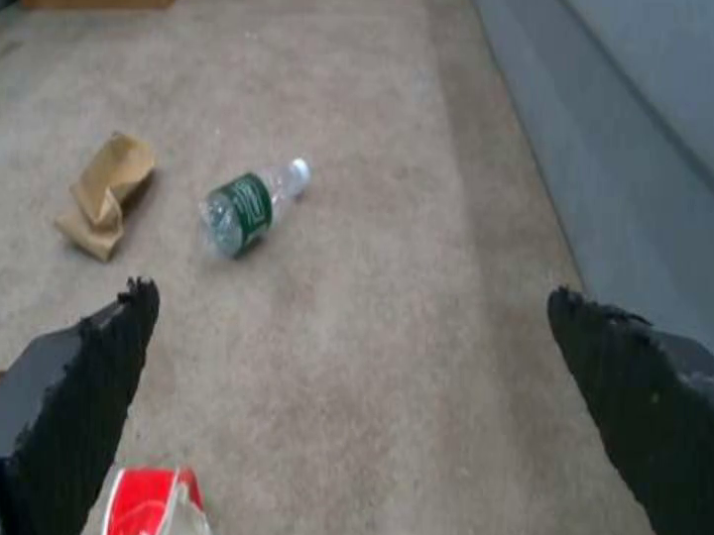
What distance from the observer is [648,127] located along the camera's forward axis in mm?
436

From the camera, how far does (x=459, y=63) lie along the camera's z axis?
1.027 metres

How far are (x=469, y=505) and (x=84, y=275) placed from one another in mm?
472

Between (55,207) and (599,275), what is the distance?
0.698 m

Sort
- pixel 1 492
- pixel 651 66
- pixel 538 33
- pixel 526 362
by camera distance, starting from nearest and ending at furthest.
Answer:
pixel 1 492, pixel 651 66, pixel 526 362, pixel 538 33

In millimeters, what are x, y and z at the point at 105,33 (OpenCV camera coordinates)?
(-616, -431, 1161)

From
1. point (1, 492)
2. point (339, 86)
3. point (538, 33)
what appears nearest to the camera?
point (1, 492)

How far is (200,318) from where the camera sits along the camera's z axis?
0.517 m

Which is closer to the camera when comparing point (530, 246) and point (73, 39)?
point (530, 246)

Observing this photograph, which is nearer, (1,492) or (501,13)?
(1,492)

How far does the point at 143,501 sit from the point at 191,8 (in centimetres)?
117.9

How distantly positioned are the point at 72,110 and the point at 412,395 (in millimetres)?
771

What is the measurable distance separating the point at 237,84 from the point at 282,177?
385 millimetres

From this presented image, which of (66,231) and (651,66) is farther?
(66,231)

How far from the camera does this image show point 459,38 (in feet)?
3.696

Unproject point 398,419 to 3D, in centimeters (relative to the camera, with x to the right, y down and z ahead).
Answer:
(3.7, 10.4, 44.0)

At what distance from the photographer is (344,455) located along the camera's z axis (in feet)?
1.354

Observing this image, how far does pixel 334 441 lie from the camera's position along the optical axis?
0.423m

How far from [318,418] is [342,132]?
0.466m

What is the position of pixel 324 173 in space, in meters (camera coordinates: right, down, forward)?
(-0.049, -0.103, 0.727)

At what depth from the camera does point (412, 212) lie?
2.176 feet

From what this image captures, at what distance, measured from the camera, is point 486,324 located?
20.66 inches

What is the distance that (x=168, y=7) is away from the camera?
1293 millimetres
